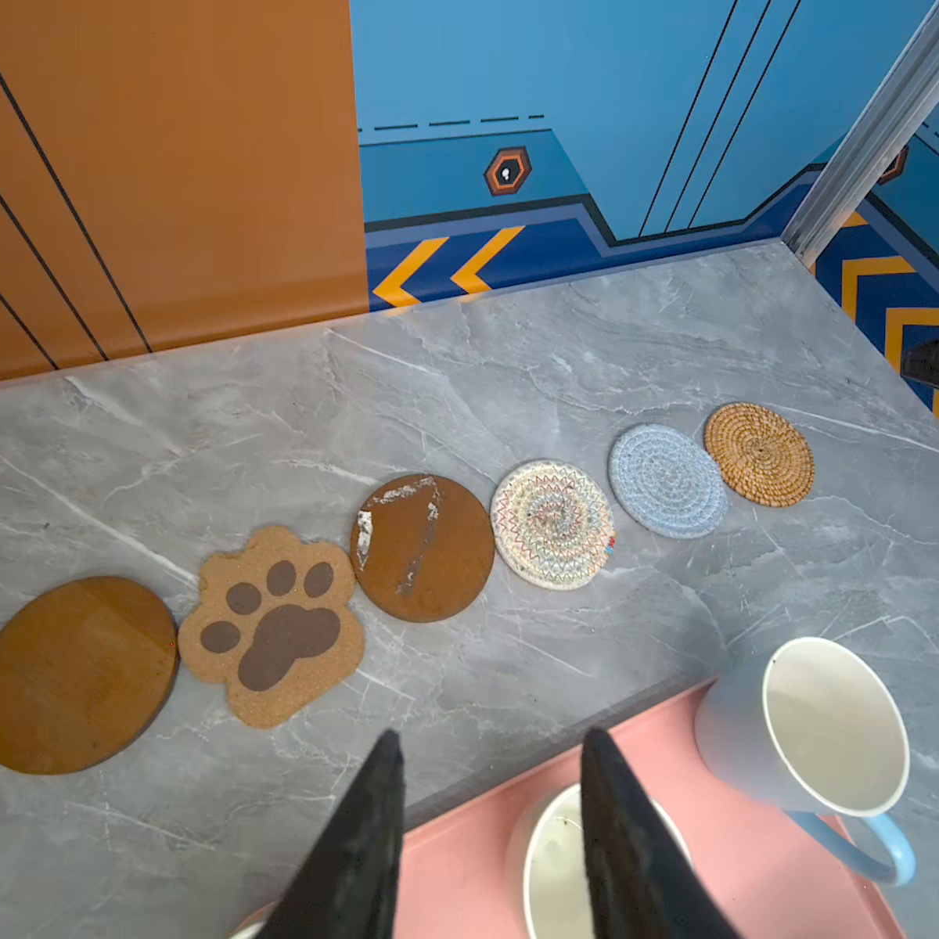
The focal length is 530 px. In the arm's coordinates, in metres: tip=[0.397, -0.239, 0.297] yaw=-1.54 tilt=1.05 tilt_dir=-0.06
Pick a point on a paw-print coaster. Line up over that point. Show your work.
Paw-print coaster: at (271, 634)
Where the gripper would land: (415, 809)
Offset right in the image ≈ -0.104 m
Offset up in the image ≈ 0.094 m
Image right, in the arm's axes = (cos(yaw), sin(yaw)) = (cos(-1.54), sin(-1.54)) = (0.031, -1.000)
Image up, in the arm's axes = (-sin(yaw), cos(yaw)) = (1.000, 0.031)
Move = offset right · image right + offset up · image up = -0.104 · (0.031, -1.000) + 0.094 · (1.000, 0.031) = (0.091, 0.107) m
New position = tip + move = (0.397, -0.239) + (0.091, 0.107) = (0.488, -0.132) m
Length of the move = √(0.091² + 0.107²) = 0.140 m
Already lined up (within 0.02 m)? 0.140 ≥ 0.02, so no
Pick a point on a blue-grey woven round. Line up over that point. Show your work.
Blue-grey woven round: at (662, 467)
Where the gripper would land: (415, 809)
Offset right in the image ≈ 0.202 m
Offset up in the image ≈ 0.244 m
Image right, in the arm's axes = (cos(yaw), sin(yaw)) = (cos(-1.54), sin(-1.54)) = (0.031, -1.000)
Image up, in the arm's axes = (-sin(yaw), cos(yaw)) = (1.000, 0.031)
Move = offset right · image right + offset up · image up = 0.202 · (0.031, -1.000) + 0.244 · (1.000, 0.031) = (0.250, -0.194) m
New position = tip + move = (0.397, -0.239) + (0.250, -0.194) = (0.647, -0.433) m
Length of the move = √(0.250² + (-0.194)²) = 0.316 m
Already lined up (within 0.02 m)? 0.316 ≥ 0.02, so no
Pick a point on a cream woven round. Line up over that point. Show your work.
Cream woven round: at (552, 516)
Where the gripper would land: (415, 809)
Offset right in the image ≈ 0.096 m
Offset up in the image ≈ 0.190 m
Image right, in the arm's axes = (cos(yaw), sin(yaw)) = (cos(-1.54), sin(-1.54)) = (0.031, -1.000)
Image up, in the arm's axes = (-sin(yaw), cos(yaw)) = (1.000, 0.031)
Move = offset right · image right + offset up · image up = 0.096 · (0.031, -1.000) + 0.190 · (1.000, 0.031) = (0.193, -0.090) m
New position = tip + move = (0.397, -0.239) + (0.193, -0.090) = (0.590, -0.329) m
Length of the move = √(0.193² + (-0.090)²) = 0.213 m
Already lined up (within 0.02 m)? 0.213 ≥ 0.02, so no
